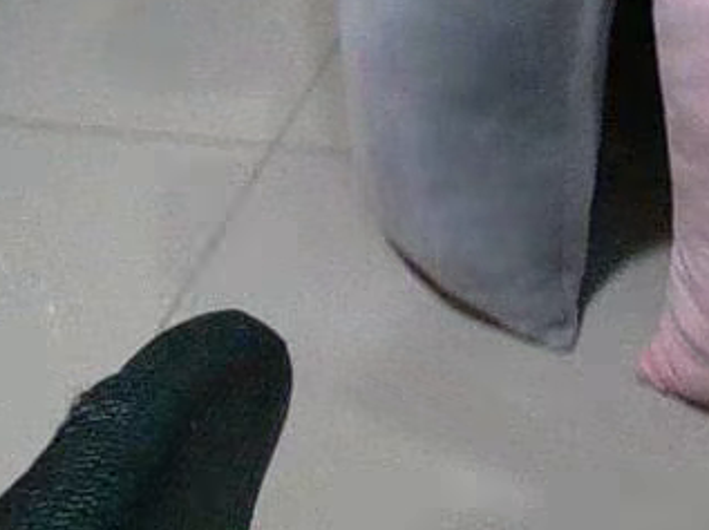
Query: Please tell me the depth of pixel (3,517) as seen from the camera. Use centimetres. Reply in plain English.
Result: From the lens, pixel (3,517) is about 6.6 centimetres away.
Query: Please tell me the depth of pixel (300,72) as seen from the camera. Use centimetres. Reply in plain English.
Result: From the lens, pixel (300,72) is about 101.5 centimetres away.
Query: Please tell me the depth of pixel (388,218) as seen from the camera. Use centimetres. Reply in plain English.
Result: From the lens, pixel (388,218) is about 74.8 centimetres away.
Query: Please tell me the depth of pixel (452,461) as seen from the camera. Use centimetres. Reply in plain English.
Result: From the lens, pixel (452,461) is about 67.4 centimetres away.
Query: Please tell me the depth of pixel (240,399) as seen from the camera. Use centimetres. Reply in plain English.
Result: From the lens, pixel (240,399) is about 8.9 centimetres away.
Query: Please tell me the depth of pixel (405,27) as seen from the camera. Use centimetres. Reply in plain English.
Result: From the lens, pixel (405,27) is about 58.9 centimetres away.
